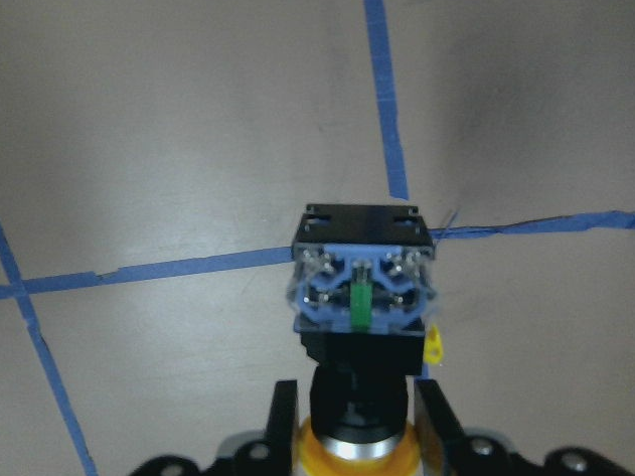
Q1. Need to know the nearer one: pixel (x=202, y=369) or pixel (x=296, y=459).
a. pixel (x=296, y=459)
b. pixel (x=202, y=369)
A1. a.

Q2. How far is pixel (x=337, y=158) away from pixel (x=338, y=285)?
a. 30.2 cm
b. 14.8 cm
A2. b.

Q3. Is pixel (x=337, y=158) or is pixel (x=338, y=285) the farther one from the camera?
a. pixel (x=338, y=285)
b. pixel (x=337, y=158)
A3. b.

